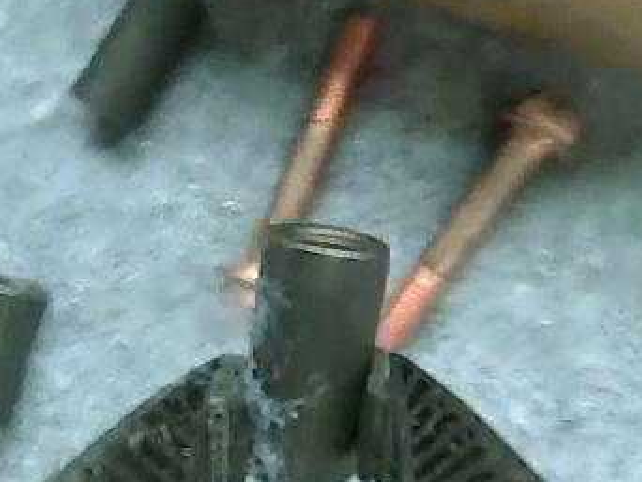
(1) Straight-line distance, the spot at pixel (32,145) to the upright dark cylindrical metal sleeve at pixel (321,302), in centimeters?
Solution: Around 13.9 cm.
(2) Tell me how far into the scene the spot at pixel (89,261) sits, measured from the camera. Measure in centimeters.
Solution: Around 21.7 cm.
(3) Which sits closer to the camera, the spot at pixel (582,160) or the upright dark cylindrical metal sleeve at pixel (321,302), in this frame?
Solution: The upright dark cylindrical metal sleeve at pixel (321,302).
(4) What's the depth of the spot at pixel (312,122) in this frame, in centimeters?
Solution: Around 19.8 cm.
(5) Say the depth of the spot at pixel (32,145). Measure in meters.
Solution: Around 0.221 m.
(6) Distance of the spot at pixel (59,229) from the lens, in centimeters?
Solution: Around 21.9 cm.
